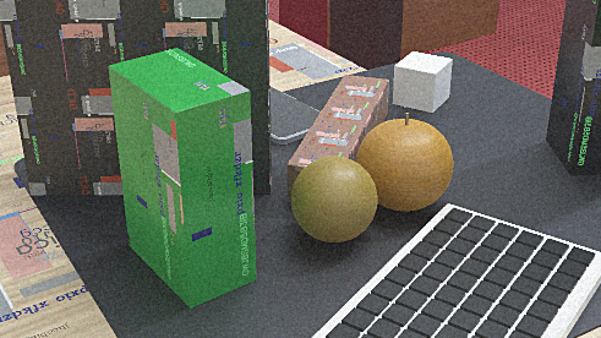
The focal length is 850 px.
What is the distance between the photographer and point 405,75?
2.852 feet

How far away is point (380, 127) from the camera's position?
0.695 metres

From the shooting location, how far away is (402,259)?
0.624 m

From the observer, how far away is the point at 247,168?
1.901 ft

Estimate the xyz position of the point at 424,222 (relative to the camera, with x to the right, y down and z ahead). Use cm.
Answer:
(9.9, 4.3, 69.7)

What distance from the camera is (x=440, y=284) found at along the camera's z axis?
600mm

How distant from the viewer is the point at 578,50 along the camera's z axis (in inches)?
28.76

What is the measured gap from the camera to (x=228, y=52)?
67.0cm

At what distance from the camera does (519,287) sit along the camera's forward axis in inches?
23.44

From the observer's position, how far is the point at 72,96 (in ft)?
2.254

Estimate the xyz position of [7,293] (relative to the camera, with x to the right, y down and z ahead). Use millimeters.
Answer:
(-215, 91, 618)
